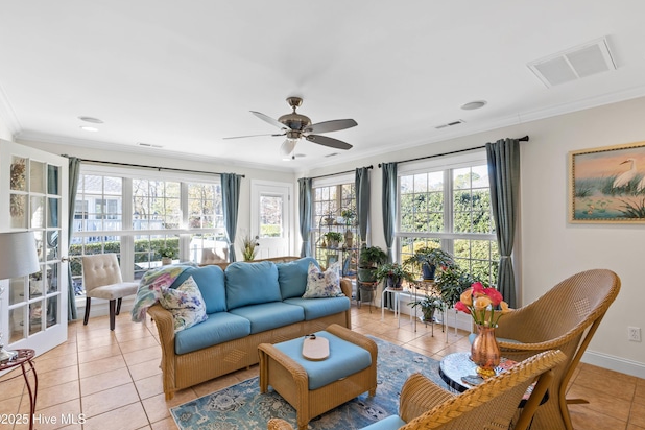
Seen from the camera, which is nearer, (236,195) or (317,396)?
(317,396)

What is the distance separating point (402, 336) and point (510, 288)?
1.35m

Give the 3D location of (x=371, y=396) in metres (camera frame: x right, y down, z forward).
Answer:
(0.39, 1.44, 2.47)

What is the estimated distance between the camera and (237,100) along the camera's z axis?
9.86ft

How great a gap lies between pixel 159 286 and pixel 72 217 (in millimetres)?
2560

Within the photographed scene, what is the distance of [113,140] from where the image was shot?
446cm

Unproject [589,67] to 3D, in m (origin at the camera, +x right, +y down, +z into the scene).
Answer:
(2.03, -1.13, 2.36)

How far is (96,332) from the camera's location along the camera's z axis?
3.92 metres

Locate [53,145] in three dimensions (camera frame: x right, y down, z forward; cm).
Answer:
(-370, -95, 431)

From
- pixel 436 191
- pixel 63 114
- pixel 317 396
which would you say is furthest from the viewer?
pixel 436 191

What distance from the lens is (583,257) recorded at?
10.1 feet

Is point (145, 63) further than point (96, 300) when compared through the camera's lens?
No

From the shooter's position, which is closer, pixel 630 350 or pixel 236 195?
pixel 630 350

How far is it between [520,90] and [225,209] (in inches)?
186

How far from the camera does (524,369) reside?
88 centimetres

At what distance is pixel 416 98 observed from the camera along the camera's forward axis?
3.00 metres

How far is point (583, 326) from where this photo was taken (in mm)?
1847

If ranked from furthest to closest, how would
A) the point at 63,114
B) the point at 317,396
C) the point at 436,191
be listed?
1. the point at 436,191
2. the point at 63,114
3. the point at 317,396

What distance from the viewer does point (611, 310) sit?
9.56ft

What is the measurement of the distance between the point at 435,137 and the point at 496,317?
309 cm

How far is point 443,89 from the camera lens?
2.78m

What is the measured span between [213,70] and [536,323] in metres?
3.18

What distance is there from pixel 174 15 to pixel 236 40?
37 centimetres
